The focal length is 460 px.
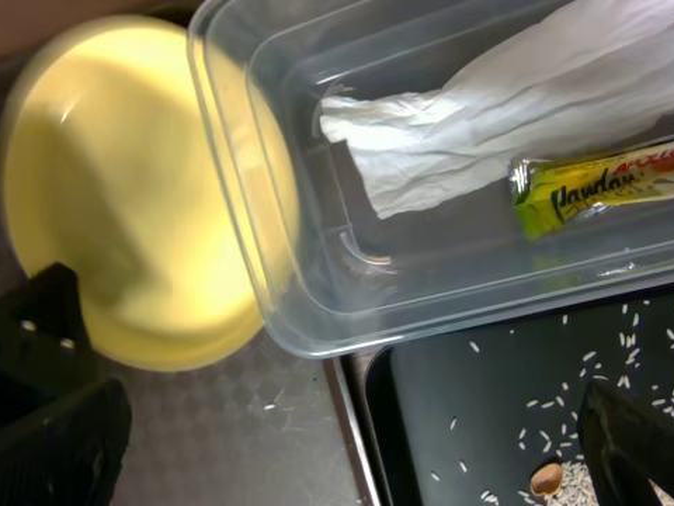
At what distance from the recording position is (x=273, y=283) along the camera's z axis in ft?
0.548

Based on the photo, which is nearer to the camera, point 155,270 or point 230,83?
point 230,83

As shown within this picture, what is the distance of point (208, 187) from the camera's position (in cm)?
27.0

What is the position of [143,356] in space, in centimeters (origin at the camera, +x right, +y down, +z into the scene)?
(-11.6, 6.2, 27.7)

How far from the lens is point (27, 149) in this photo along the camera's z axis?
0.285 meters

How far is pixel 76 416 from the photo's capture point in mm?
79

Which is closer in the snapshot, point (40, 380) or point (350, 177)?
point (40, 380)

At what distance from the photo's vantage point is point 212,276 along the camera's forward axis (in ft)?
0.904

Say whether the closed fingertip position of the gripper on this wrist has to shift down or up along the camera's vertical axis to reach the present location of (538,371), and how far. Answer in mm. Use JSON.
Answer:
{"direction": "down", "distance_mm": 31}

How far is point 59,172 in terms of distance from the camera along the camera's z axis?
28.9 centimetres

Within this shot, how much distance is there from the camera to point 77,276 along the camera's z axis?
0.293 m

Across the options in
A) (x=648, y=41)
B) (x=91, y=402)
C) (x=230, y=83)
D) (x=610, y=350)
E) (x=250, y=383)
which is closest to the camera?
(x=91, y=402)

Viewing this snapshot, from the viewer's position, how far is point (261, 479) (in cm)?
28.6

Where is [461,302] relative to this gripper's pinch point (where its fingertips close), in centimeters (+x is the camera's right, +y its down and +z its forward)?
(4.2, -1.7, 6.7)

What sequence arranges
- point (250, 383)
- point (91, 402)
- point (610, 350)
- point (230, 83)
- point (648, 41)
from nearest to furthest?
1. point (91, 402)
2. point (230, 83)
3. point (648, 41)
4. point (610, 350)
5. point (250, 383)

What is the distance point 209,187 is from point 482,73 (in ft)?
0.530

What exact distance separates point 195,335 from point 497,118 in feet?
0.685

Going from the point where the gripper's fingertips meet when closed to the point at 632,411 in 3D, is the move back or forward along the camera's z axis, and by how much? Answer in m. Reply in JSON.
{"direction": "back", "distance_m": 0.017}

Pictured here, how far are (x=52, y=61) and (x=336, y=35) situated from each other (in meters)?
0.166

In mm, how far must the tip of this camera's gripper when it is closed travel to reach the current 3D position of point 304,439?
200

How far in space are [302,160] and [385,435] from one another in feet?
0.544

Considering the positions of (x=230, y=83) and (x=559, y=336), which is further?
(x=559, y=336)

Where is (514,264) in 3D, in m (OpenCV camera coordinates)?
(0.093, 0.006, 0.235)

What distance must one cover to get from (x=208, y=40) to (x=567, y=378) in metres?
0.239

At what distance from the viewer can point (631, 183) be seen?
8.00 inches

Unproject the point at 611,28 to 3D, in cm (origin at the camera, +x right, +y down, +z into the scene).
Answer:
(12.6, -10.3, 20.3)

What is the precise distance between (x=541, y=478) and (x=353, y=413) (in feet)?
0.367
